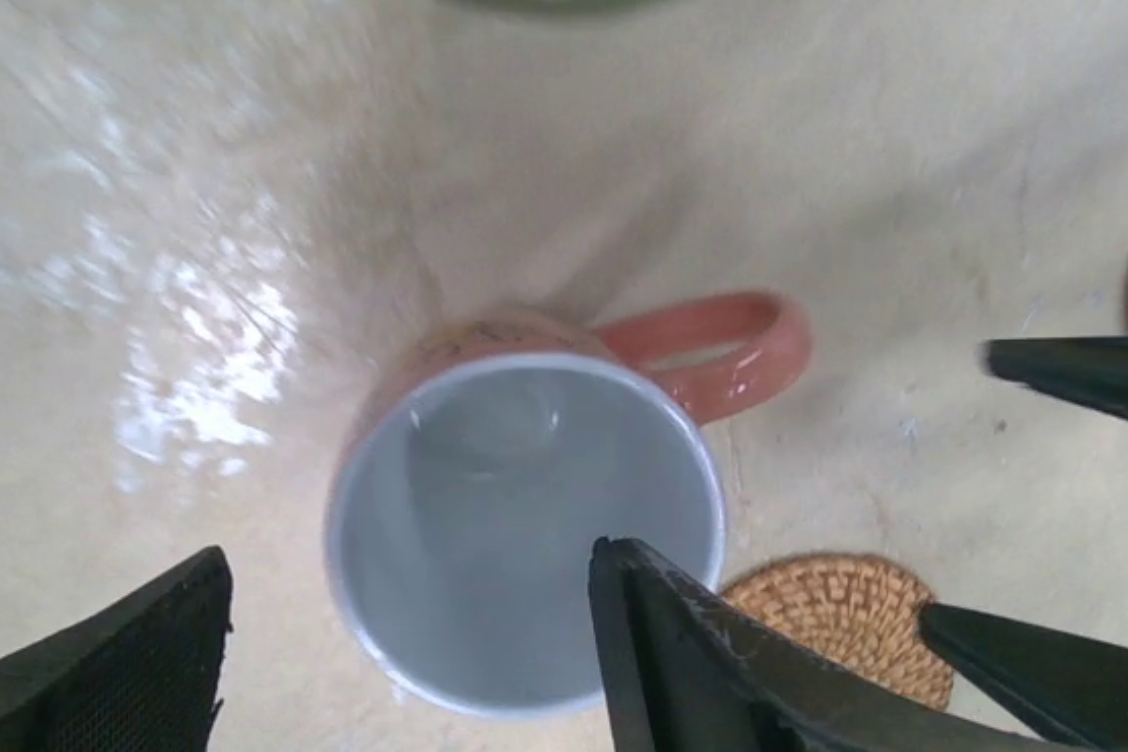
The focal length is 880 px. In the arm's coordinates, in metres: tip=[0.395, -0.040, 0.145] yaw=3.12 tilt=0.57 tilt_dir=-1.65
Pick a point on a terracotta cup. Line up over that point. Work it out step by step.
Terracotta cup: at (525, 452)
Going straight down, the gripper lands at: (425, 384)
Gap right in the picture ~ 0.030 m
Gap up in the picture ~ -0.019 m
Picture right, in the arm's axes = (cos(yaw), sin(yaw)) = (cos(3.12), sin(3.12)) = (-1.000, 0.022)
Picture up, in the arm's axes = (-sin(yaw), cos(yaw)) = (-0.022, -1.000)
Move = gap right * picture right + gap up * picture up = 0.030 * (-1.000, 0.022) + (-0.019) * (-0.022, -1.000) = (-0.030, 0.020) m
Goal = tip + move = (0.395, -0.040) + (-0.030, 0.020) = (0.365, -0.020) m
Length of the move = sqrt((-0.030)**2 + 0.020**2) = 0.036 m
Lined up to begin with (within 0.02 m)? 0.036 >= 0.02, so no
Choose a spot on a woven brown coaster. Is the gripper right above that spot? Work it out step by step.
Woven brown coaster: at (836, 600)
Going straight down, the gripper lands at: (425, 384)
Gap right in the picture ~ 0.141 m
Gap up in the picture ~ -0.078 m
Picture right, in the arm's axes = (cos(yaw), sin(yaw)) = (cos(3.12), sin(3.12)) = (-1.000, 0.022)
Picture up, in the arm's axes = (-sin(yaw), cos(yaw)) = (-0.022, -1.000)
Move = gap right * picture right + gap up * picture up = 0.141 * (-1.000, 0.022) + (-0.078) * (-0.022, -1.000) = (-0.139, 0.081) m
Goal = tip + move = (0.395, -0.040) + (-0.139, 0.081) = (0.256, 0.041) m
Length of the move = sqrt((-0.139)**2 + 0.081**2) = 0.161 m
Lined up (within 0.02 m)? 0.161 >= 0.02, so no
